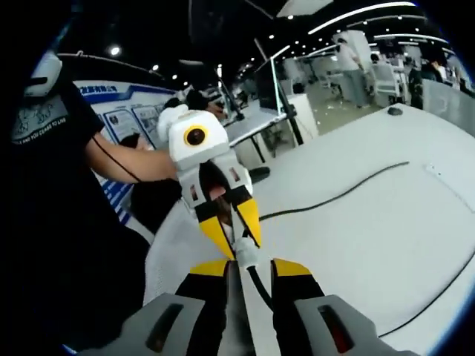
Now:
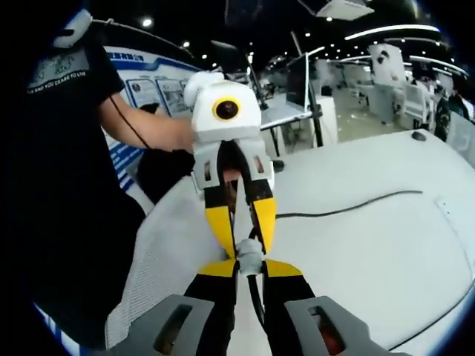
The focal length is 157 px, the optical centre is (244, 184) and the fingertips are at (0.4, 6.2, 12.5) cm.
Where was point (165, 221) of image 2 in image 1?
[169, 245]
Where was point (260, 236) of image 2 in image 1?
[250, 233]
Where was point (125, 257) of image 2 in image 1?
[136, 286]
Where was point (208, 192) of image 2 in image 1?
[198, 209]
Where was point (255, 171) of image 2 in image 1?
[233, 181]
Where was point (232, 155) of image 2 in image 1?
[212, 173]
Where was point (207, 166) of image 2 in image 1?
[192, 188]
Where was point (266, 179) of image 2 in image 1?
[243, 185]
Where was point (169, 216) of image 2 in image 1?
[171, 240]
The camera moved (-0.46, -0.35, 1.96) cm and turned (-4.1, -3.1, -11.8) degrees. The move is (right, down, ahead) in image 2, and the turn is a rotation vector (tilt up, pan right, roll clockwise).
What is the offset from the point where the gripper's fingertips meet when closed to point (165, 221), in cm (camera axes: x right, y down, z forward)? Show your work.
Same point in image 1: (169, 245)
Lens distortion: too large to triangulate
Depth by eye ≈ 27.9 cm
Right of the camera ≈ -15.9 cm
Down from the camera ≈ 7.3 cm
Offset = (right, down, depth) − fingertips = (-15.9, 7.3, 27.9) − (0.4, 6.2, 12.5) = (-16.3, 1.1, 15.4) cm
Between the fingers? no
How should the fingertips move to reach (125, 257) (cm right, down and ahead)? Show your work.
Same point in image 1: (136, 286)
Lens distortion: too large to triangulate
Depth by eye ≈ 18.0 cm
Right of the camera ≈ -19.5 cm
Down from the camera ≈ 11.9 cm
Offset = (right, down, depth) − fingertips = (-19.5, 11.9, 18.0) − (0.4, 6.2, 12.5) = (-19.9, 5.7, 5.5) cm
Between the fingers? no
